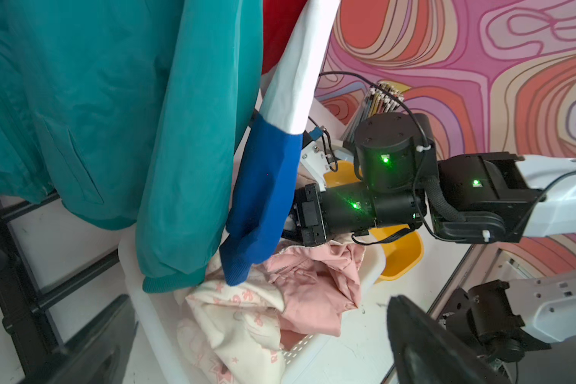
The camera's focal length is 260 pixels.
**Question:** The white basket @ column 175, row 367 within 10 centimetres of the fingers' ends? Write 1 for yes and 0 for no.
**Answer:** 0

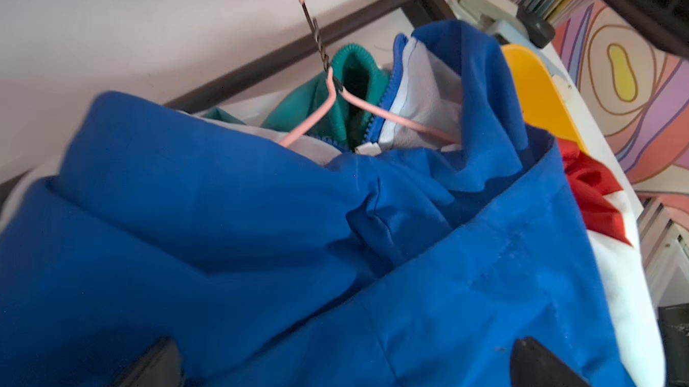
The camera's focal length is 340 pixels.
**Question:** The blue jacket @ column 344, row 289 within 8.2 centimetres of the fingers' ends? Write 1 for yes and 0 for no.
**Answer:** 1

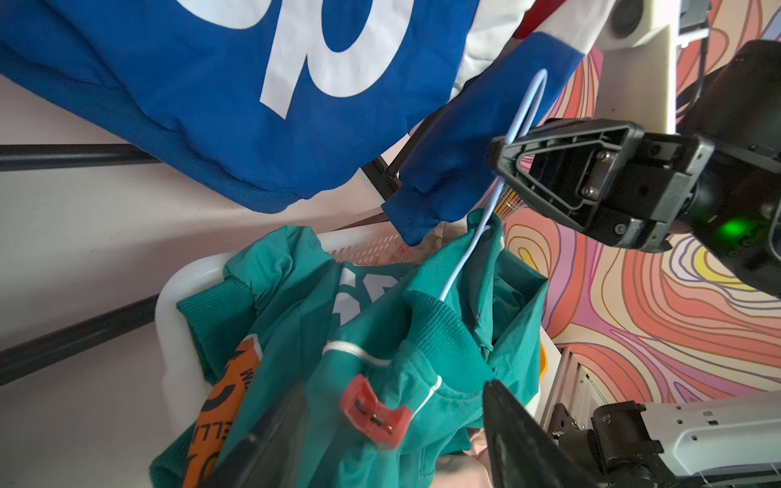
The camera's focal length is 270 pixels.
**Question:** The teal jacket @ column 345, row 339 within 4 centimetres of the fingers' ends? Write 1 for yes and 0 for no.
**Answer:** 0

